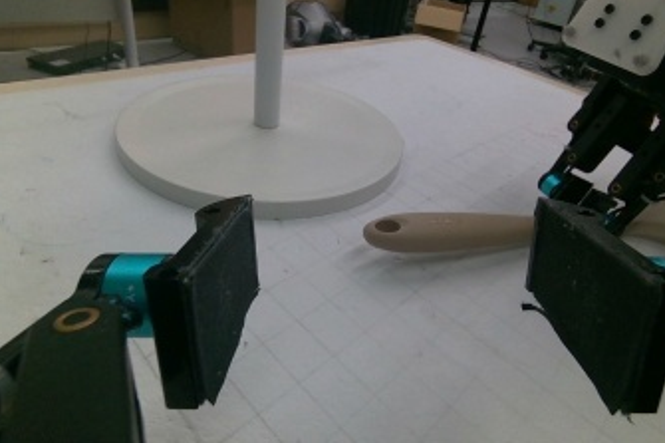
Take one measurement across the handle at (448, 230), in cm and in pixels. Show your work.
Real size ≈ 2.1 cm
Opposite edges: (448, 213), (448, 251)
Size in pixels = 251 - 213 = 38 px
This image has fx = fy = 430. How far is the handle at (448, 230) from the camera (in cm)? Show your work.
Depth = focal length * real size / size in pixels = 430 * 2.1 / 38 = 23.8 cm
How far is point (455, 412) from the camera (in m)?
0.171
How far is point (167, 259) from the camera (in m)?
0.079
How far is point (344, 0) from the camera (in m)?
3.164
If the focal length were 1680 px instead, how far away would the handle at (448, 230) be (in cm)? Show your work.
Depth = focal length * real size / size in pixels = 1680 * 2.1 / 38 = 92.8 cm
